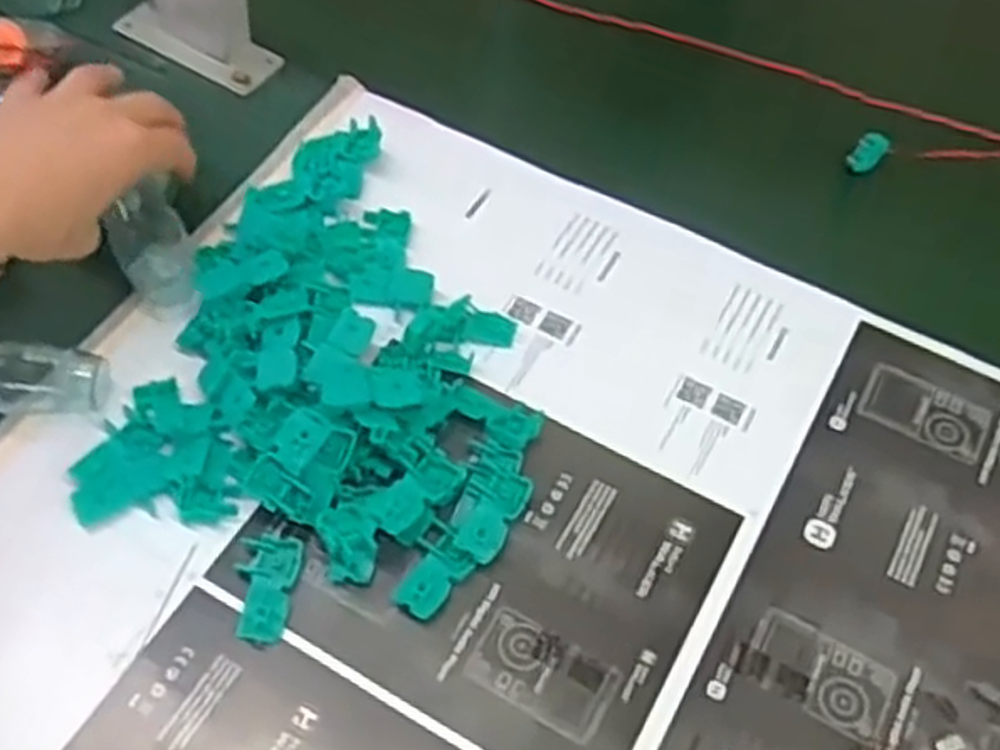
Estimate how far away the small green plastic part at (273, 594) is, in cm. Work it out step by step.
Edge pixels: (279, 533), (250, 643)
Actual size ≈ 4.6 cm
Size in pixels = √((279 - 250)² + (643 - 533)²) = 114 px
Focal length ≈ 1060 px
Distance from the camera = focal length · actual size / size in pixels = 1060 · 4.6 / 114 = 42.8 cm
